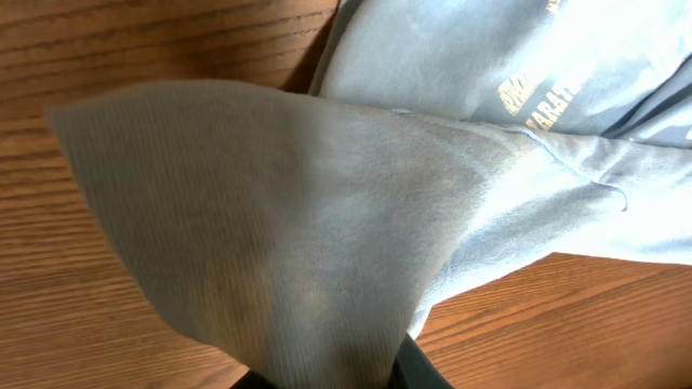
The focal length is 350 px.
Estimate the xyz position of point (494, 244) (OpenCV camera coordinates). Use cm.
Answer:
(8.7, 2.9, 20.6)

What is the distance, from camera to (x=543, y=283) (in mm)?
252

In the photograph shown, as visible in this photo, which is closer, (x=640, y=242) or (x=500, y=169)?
(x=500, y=169)

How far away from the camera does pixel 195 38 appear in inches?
5.28

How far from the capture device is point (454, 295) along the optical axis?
22.1 centimetres

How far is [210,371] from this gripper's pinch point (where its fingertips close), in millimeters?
169

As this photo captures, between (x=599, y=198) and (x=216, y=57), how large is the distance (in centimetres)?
22.3

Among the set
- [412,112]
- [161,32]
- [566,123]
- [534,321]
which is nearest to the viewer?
[161,32]

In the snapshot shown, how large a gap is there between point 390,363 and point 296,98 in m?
0.113

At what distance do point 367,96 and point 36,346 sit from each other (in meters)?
0.214

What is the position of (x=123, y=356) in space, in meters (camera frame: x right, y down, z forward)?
(-0.128, 0.092, 0.199)

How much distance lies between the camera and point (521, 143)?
180mm

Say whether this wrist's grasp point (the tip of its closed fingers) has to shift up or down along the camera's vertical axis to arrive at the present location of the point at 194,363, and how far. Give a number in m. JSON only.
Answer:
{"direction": "down", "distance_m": 0.069}

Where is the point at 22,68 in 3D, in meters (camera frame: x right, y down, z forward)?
(-0.118, -0.047, 0.127)

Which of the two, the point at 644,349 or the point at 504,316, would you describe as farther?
the point at 644,349

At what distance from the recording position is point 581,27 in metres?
0.165

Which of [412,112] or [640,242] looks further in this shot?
[640,242]

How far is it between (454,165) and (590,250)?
141 mm

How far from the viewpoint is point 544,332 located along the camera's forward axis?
0.922 feet

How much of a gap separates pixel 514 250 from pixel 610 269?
0.115m

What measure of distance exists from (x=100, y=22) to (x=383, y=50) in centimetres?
10.8

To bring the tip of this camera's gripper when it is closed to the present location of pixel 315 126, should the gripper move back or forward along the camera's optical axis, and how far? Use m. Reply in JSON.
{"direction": "forward", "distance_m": 0.056}

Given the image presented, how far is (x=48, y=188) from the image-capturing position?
0.485 ft

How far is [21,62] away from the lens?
0.126 metres

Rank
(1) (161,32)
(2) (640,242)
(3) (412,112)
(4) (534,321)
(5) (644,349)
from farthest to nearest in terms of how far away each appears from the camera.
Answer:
(5) (644,349) → (4) (534,321) → (2) (640,242) → (3) (412,112) → (1) (161,32)

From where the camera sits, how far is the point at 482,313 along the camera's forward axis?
25.3 centimetres

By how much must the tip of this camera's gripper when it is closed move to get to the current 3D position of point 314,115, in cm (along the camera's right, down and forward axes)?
(-1.3, -6.9, 5.6)
